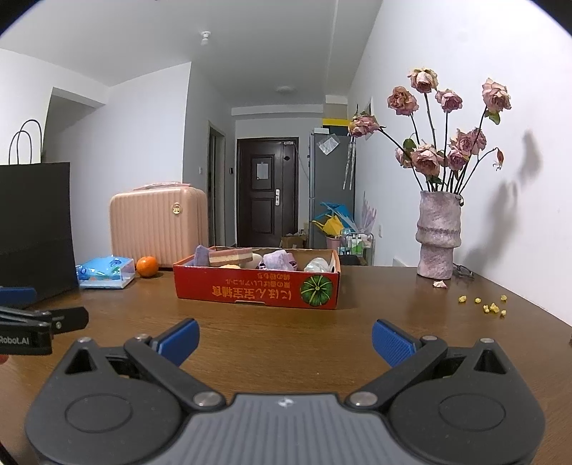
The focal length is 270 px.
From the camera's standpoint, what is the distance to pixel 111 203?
674mm

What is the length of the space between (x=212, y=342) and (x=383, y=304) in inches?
12.99

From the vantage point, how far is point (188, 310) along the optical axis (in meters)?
0.455

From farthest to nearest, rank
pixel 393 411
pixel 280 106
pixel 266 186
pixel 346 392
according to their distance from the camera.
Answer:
1. pixel 266 186
2. pixel 280 106
3. pixel 346 392
4. pixel 393 411

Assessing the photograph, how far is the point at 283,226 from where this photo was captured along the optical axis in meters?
5.007

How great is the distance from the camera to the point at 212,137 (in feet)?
12.137

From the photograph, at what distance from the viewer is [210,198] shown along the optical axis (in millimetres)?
3766

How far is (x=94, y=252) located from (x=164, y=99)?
7.304 ft

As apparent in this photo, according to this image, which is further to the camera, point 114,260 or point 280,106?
point 280,106

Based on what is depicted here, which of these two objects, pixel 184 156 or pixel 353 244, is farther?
pixel 184 156

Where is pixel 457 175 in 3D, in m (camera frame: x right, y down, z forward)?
(0.435, -0.211, 0.555)

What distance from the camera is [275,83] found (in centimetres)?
328.8

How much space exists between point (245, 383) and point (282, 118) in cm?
500.8

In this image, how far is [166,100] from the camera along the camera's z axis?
2.525 m

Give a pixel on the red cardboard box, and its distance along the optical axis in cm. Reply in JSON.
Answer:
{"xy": [257, 288], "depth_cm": 48.1}

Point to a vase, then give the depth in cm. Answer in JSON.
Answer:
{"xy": [438, 236], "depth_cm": 61.7}

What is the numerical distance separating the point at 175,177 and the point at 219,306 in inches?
106.79

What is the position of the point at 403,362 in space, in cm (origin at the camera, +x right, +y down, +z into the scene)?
(3.5, 3.2, 7.1)

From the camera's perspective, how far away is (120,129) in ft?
8.572
